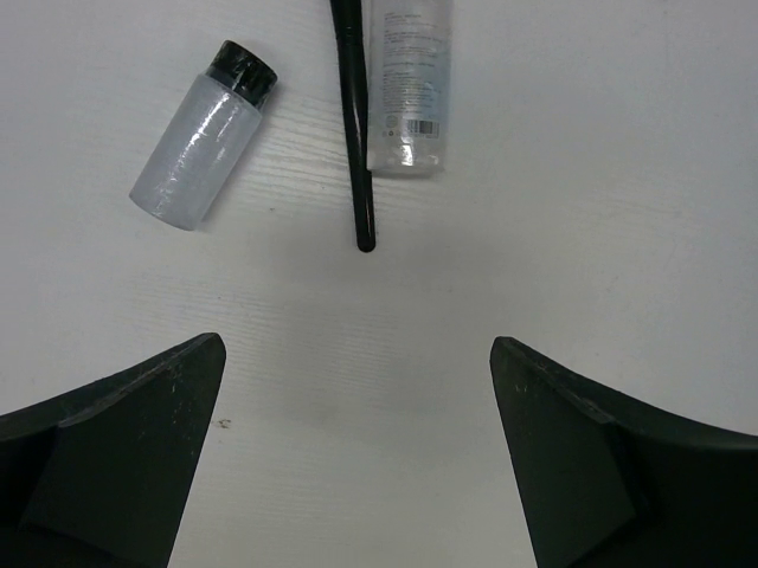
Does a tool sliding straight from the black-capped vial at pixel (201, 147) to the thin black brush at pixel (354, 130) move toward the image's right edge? yes
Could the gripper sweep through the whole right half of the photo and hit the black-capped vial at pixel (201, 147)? no
